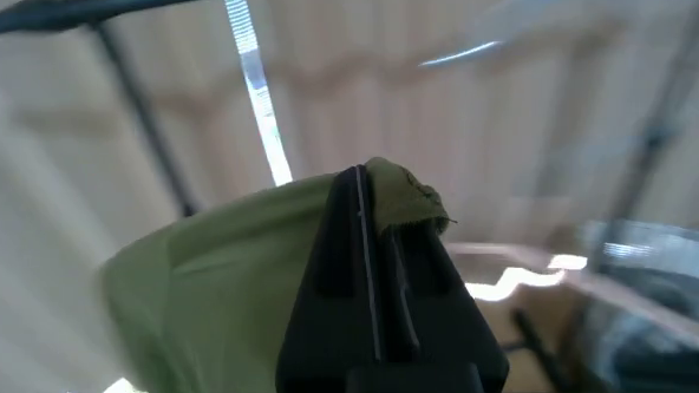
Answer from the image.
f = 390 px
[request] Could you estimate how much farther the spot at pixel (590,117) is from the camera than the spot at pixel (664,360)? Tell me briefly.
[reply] About 8.2 inches.
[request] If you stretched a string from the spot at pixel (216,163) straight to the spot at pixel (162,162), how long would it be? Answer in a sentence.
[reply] I'd say 3.5 inches.
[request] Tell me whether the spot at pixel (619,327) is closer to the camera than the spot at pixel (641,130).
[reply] yes
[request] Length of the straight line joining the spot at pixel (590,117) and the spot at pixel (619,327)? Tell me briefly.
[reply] Close to 17.3 inches.
